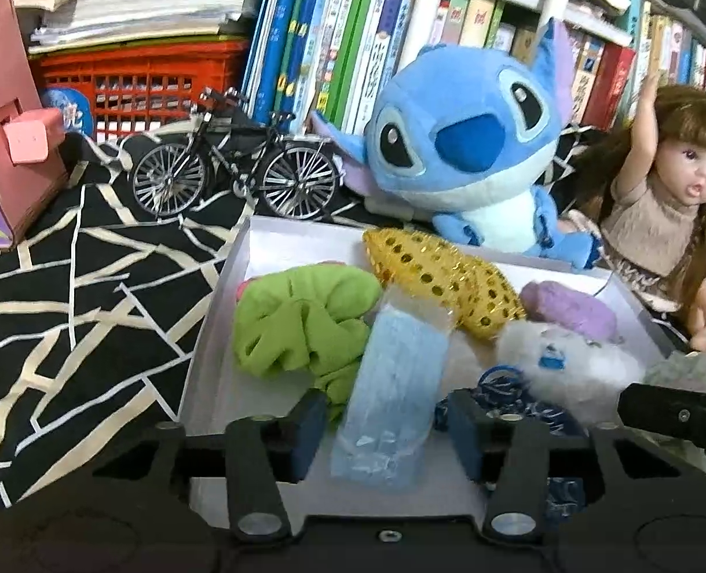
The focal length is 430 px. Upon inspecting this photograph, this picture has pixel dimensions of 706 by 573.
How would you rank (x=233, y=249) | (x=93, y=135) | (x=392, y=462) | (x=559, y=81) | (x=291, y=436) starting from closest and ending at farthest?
(x=291, y=436) < (x=392, y=462) < (x=233, y=249) < (x=559, y=81) < (x=93, y=135)

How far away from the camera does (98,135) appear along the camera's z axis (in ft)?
1.13

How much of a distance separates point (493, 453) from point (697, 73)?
56.5 cm

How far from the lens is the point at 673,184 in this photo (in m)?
0.29

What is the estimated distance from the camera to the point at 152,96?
1.067 feet

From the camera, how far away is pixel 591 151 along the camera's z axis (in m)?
0.35

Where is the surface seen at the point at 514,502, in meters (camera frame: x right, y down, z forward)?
(0.027, 0.036, 0.062)

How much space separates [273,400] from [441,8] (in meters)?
0.35

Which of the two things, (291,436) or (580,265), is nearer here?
(291,436)

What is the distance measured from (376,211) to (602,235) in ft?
0.72

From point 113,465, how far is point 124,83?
0.36 m

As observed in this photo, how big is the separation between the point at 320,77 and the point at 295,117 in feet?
0.14

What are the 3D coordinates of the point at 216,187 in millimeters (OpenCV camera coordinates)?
(-118, -84, 352)

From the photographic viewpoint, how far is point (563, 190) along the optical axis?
0.39m

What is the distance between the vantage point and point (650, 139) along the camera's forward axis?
284mm

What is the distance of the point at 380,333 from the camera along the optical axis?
0.593ft

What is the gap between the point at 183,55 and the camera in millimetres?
300

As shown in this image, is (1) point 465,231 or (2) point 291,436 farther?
(1) point 465,231

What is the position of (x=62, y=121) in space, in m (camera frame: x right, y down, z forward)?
(-0.233, -0.130, 0.268)

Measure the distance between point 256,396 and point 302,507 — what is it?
0.06m

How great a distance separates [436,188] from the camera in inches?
11.39

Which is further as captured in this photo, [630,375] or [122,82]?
[122,82]

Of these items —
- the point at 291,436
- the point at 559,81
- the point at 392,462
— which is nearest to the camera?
the point at 291,436
